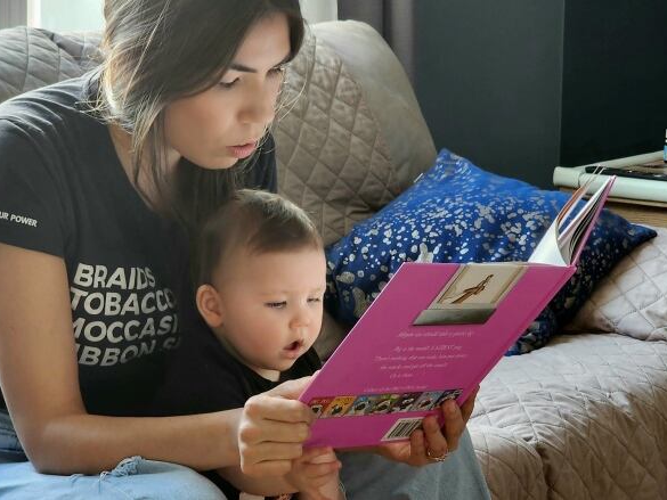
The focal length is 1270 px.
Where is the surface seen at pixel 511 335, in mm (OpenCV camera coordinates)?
(175, 84, 1251)

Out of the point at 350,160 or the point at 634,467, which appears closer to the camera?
the point at 634,467

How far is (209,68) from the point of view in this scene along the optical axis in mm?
1254

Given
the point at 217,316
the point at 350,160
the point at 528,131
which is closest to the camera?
the point at 217,316

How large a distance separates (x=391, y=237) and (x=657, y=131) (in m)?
1.44

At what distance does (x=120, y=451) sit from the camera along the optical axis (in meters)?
1.23

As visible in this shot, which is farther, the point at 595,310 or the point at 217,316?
the point at 595,310

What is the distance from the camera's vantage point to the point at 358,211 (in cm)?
231

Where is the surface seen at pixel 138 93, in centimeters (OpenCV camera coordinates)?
(-19, -16, 128)

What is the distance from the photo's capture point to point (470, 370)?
1.26m

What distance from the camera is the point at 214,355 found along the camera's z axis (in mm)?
1368

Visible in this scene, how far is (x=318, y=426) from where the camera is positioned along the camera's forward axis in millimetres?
1205

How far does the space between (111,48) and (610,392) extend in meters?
1.03

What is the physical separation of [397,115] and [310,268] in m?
1.07

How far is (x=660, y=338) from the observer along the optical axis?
85.8 inches

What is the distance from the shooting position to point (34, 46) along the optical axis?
1.92 metres

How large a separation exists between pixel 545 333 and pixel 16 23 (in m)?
1.13

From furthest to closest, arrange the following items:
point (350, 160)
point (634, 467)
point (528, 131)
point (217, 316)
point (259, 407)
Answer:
1. point (528, 131)
2. point (350, 160)
3. point (634, 467)
4. point (217, 316)
5. point (259, 407)

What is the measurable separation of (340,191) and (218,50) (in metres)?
1.04

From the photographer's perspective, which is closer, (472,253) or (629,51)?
(472,253)

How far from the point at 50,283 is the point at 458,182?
1.19 meters

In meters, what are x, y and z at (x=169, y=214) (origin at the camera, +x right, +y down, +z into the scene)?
(-0.18, -0.04, 1.39)

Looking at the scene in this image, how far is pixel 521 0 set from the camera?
3.06 meters
